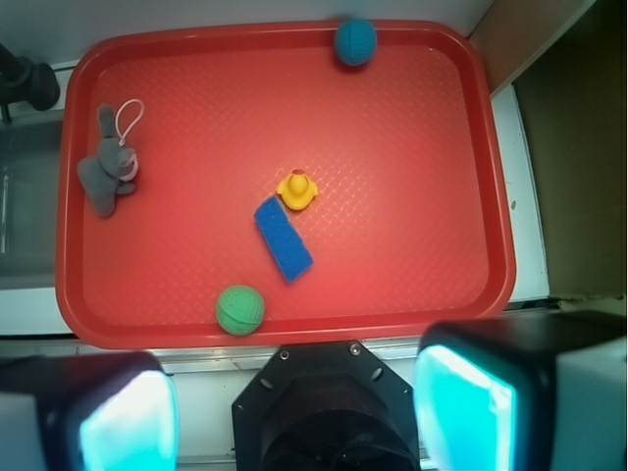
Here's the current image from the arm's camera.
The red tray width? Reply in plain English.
I'd estimate 412 mm.
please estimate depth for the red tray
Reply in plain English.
295 mm or so.
